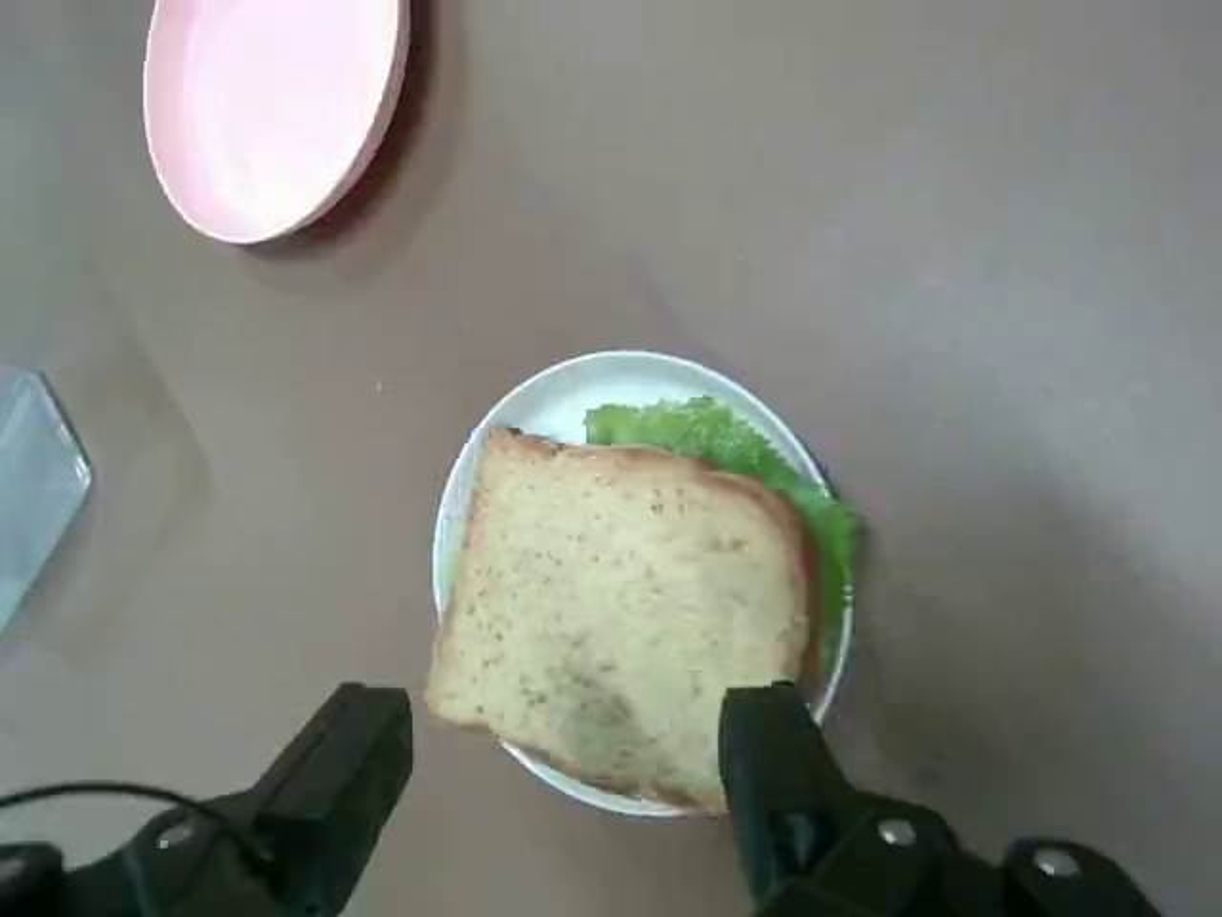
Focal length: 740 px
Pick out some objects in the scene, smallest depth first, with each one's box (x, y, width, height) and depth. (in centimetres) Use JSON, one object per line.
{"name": "bread slice", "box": [426, 428, 387, 384], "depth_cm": 24.3}
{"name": "green lettuce leaf", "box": [584, 395, 273, 281], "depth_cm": 27.8}
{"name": "white round plate", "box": [432, 352, 420, 466], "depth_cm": 31.7}
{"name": "pink oval plate", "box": [143, 0, 268, 245], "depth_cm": 41.6}
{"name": "clear plastic container", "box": [0, 365, 94, 262], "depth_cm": 52.9}

